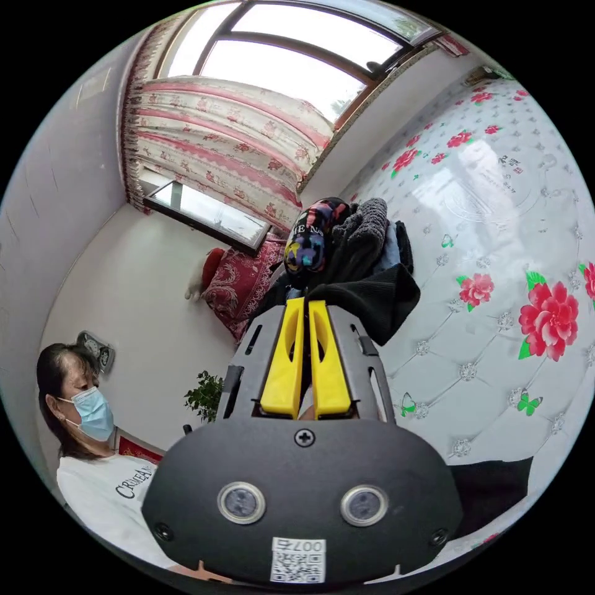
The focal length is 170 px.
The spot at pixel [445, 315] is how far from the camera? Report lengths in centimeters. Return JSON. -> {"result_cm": 34.9}
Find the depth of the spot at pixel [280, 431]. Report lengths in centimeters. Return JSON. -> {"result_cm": 4.7}
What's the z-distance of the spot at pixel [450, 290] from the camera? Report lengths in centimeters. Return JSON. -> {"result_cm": 35.7}
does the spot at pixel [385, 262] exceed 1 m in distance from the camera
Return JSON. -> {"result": false}
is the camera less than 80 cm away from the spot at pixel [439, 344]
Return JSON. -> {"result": true}
